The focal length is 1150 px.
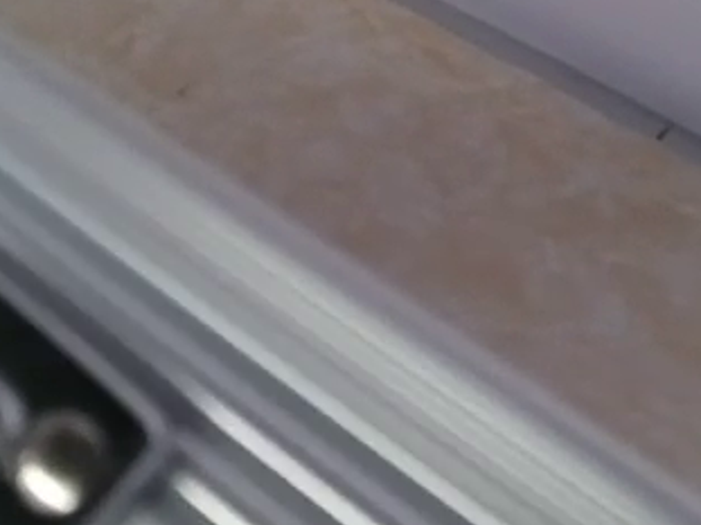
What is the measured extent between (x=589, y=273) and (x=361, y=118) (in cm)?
10.5

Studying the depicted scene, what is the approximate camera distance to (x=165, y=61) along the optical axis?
1.454ft

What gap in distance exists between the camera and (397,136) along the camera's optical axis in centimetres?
42.5

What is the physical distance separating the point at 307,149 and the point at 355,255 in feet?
0.167

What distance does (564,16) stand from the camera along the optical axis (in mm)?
459

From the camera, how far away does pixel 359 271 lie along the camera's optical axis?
387 millimetres

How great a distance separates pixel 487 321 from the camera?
375mm

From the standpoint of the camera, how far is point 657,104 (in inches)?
18.05

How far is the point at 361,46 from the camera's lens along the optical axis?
45.4 centimetres

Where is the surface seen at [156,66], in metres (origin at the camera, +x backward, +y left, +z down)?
(-0.442, 0.075, -0.076)

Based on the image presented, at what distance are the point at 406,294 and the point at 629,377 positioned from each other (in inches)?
3.07

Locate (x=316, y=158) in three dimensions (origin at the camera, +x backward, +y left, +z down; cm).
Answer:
(-41.6, 1.2, -3.8)

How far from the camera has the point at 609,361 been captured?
367mm

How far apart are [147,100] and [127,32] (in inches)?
1.59

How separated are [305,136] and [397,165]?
0.036 metres

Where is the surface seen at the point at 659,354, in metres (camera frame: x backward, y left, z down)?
(-0.370, -0.102, 0.030)

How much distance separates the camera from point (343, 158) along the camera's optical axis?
41.6 centimetres

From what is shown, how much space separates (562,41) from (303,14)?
0.108 m
